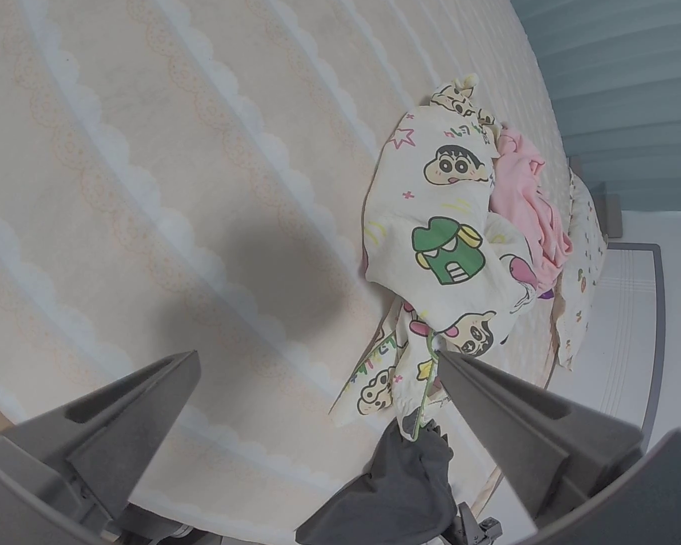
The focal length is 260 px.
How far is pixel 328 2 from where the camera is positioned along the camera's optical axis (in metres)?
0.15

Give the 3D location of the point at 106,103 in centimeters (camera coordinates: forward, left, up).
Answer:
(8.4, 12.1, 8.4)

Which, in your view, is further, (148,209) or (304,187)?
(304,187)

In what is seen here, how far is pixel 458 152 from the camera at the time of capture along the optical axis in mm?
182

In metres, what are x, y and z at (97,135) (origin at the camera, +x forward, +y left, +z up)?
(0.085, 0.122, 0.065)

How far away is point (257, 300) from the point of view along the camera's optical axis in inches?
6.14

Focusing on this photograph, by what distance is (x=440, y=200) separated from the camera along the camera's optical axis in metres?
0.17

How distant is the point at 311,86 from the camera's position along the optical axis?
0.15 meters

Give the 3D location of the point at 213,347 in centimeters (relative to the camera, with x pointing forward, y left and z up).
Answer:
(14.3, 7.4, -4.6)

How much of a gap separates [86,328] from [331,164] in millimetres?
182

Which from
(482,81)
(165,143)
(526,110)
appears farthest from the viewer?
(526,110)

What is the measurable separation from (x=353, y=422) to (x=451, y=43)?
1.522 feet

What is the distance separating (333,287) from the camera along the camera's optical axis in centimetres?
19.0

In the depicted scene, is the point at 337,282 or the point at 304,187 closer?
the point at 304,187

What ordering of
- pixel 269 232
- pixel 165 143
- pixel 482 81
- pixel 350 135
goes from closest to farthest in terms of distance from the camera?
pixel 165 143 < pixel 269 232 < pixel 350 135 < pixel 482 81

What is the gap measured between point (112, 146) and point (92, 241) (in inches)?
1.97

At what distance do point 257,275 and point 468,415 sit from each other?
5.04 inches

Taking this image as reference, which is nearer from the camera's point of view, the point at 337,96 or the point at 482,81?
the point at 337,96

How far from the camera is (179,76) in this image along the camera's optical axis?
0.10m

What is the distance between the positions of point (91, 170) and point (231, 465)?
0.680 feet

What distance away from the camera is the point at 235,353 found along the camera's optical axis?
5.97 inches

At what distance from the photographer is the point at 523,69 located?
48.6 centimetres

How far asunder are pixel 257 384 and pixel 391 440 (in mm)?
177
